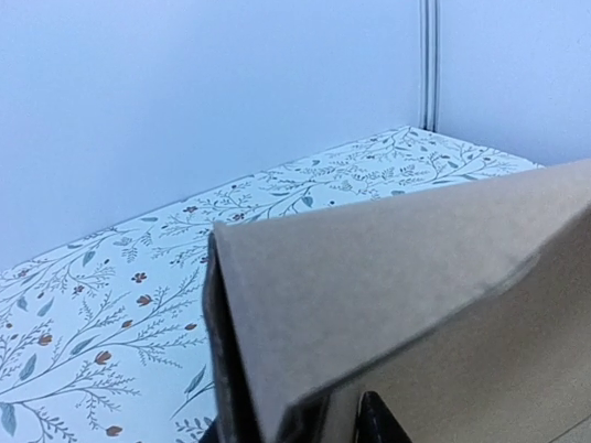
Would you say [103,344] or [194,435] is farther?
[103,344]

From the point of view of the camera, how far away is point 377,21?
605 mm

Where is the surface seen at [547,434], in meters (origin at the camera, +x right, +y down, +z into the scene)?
(0.141, 0.121, 0.155)

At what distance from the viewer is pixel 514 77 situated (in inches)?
22.87

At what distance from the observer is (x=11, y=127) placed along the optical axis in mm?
342

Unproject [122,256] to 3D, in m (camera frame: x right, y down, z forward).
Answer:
(-0.198, 0.040, 0.399)

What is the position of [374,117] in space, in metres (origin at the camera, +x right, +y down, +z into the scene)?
(0.150, -0.199, 0.688)

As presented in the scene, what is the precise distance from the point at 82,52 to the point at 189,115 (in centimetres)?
16.7

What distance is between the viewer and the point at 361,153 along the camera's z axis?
24.46 inches

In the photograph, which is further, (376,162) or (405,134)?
(405,134)

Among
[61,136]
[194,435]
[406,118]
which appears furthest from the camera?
[406,118]

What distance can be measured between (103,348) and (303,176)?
369 millimetres

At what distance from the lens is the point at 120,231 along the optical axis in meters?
0.447

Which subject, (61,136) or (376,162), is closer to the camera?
(61,136)

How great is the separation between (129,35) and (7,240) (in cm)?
29.7

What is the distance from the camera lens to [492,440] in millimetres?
146

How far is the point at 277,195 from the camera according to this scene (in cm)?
50.2

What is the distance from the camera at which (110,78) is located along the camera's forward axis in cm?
39.6

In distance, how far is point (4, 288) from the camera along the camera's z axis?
35.0cm

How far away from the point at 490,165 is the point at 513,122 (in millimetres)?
160

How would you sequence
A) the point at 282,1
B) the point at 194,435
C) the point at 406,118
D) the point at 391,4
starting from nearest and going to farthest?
the point at 194,435
the point at 282,1
the point at 391,4
the point at 406,118

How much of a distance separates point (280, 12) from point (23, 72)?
0.361 m

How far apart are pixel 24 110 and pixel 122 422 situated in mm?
354
